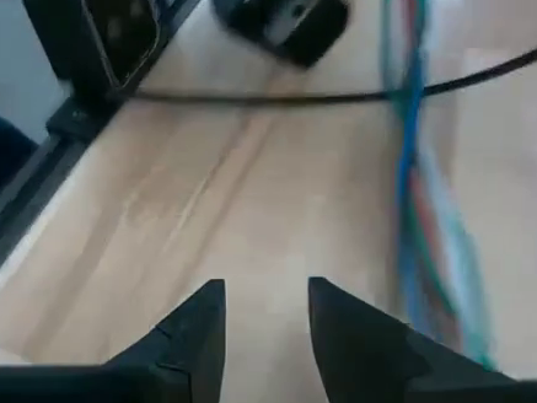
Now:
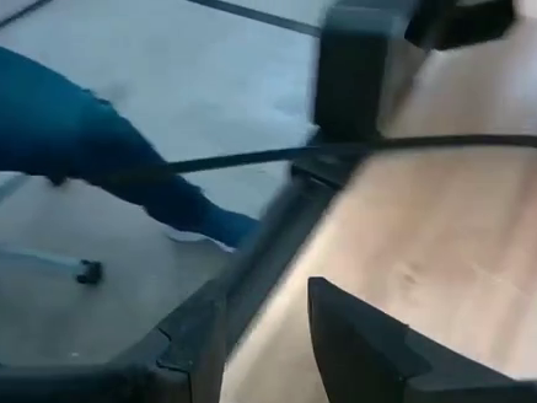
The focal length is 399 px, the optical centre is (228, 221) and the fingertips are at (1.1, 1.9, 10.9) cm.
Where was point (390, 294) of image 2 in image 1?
[119, 222]
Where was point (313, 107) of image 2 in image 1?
[51, 65]
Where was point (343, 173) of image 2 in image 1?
[94, 128]
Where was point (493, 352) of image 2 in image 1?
[193, 257]
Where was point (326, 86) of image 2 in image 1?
[49, 45]
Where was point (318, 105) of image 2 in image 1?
[52, 64]
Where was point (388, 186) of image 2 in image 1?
[130, 133]
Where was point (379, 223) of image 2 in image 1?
[118, 164]
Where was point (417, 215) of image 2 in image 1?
[151, 154]
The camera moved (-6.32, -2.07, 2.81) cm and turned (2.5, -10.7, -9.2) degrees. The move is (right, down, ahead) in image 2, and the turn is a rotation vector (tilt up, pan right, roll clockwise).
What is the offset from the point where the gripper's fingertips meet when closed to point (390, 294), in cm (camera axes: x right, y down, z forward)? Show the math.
In image 1: (119, 222)
Lens distortion: small
Without the rotation = (119, 222) rotated by (-2.5, 10.7, 9.2) degrees = (196, 228)
Shift in x = 196 - 390 = -194 px
Pixels from centre = 196 - 228 = -32 px
Depth = (focal length × move right - pixels from centre × move ahead) / shift = (399 × (-6.32) - (-32) × 2.81) / (-194) = (-2521.68 - (-89.92)) / (-194) = -2431.76 / (-194) = 12.5 cm
Right of the camera = (x - centre x) × depth / focal length = (390 - 228) × 12.5 / 399 = 5.1 cm
Down from the camera = (y - centre y) × depth / focal length = (294 - 221) × 12.5 / 399 = 2.3 cm
Offset = (right, down, depth) - fingertips = (5.1, 2.3, 12.5) - (1.1, 1.9, 10.9) = (4.0, 0.4, 1.6) cm
Between the fingers? maybe
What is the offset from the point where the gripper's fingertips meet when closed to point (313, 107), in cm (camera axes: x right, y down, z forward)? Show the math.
In image 1: (51, 65)
Lens distortion: small
Without the rotation = (51, 65) rotated by (-2.5, 10.7, 9.2) degrees = (159, 74)
Shift in x = 159 - 313 = -154 px
Pixels from centre = 159 - 228 = -69 px
Depth = (focal length × move right - pixels from centre × move ahead) / shift = (399 × (-6.32) - (-69) × 2.81) / (-154) = (-2521.68 - (-193.89)) / (-154) = -2327.79 / (-154) = 15.1 cm
Right of the camera = (x - centre x) × depth / focal length = (313 - 228) × 15.1 / 399 = 3.2 cm
Down from the camera = (y - centre y) × depth / focal length = (107 - 221) × 15.1 / 399 = -4.3 cm
Offset = (right, down, depth) - fingertips = (3.2, -4.3, 15.1) - (1.1, 1.9, 10.9) = (2.1, -6.2, 4.2) cm
Between the fingers? no
